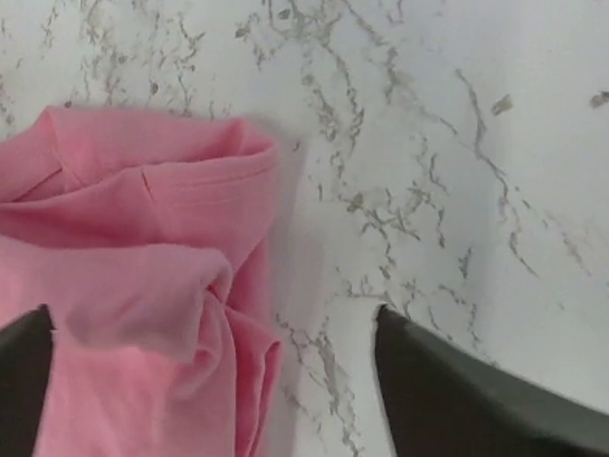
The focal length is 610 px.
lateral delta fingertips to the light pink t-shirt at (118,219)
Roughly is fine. Just about 33 mm left.
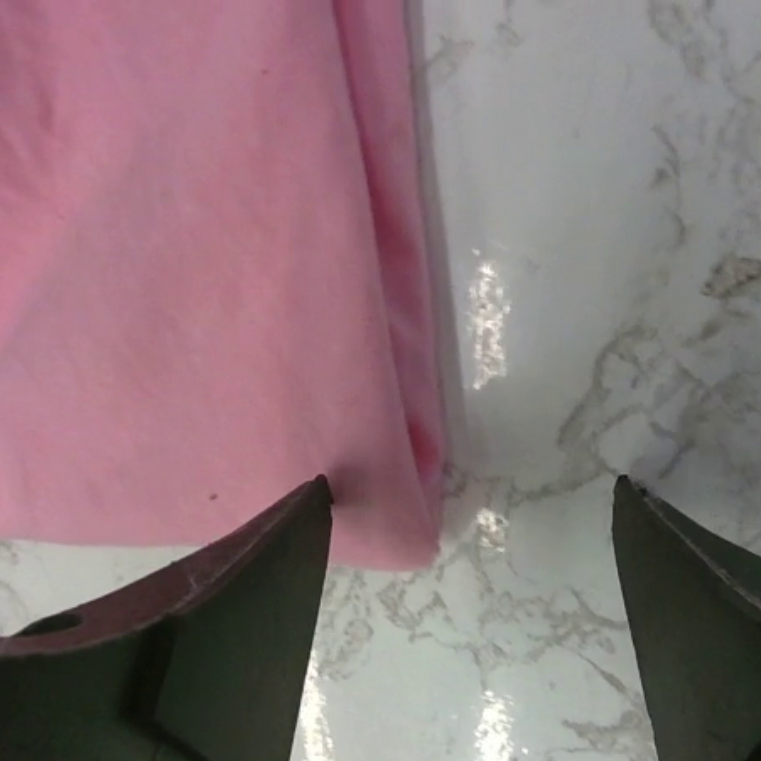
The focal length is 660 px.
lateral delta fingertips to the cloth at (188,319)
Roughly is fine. Just about 71 mm left.
